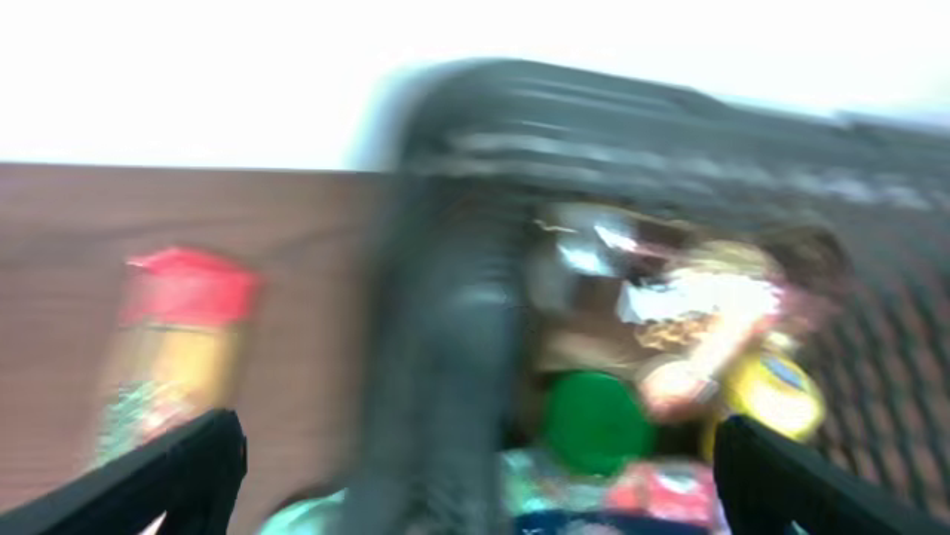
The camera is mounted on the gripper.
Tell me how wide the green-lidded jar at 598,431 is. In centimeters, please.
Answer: That'd be about 7.2 centimeters.
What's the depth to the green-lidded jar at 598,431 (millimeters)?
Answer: I'd estimate 334 millimeters.
